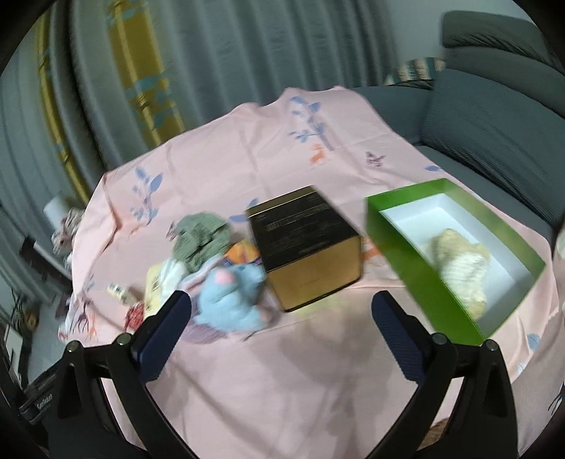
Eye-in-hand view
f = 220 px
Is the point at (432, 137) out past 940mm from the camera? no
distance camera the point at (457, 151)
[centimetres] 50.9cm, roughly.
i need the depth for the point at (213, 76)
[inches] I'd say 31.6in.
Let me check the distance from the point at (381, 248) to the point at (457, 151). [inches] Somewhere around 21.6in.
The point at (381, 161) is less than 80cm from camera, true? yes
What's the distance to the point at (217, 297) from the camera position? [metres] Somewhere near 0.226m.
